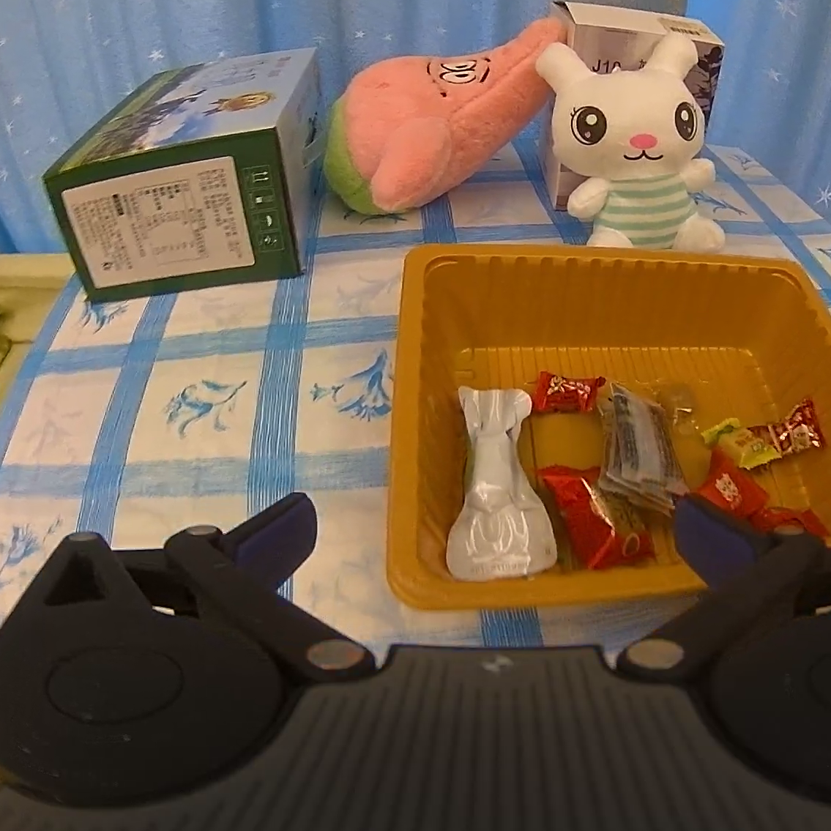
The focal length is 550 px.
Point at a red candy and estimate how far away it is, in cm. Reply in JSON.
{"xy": [606, 531], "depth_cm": 24.9}
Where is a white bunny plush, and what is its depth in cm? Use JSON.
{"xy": [622, 129], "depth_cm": 36.6}
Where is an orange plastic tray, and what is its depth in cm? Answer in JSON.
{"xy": [749, 334], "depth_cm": 37.1}
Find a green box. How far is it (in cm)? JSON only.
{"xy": [191, 184], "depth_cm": 33.7}
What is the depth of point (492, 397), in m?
0.306
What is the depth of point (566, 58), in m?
0.382
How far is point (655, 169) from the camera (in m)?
0.383
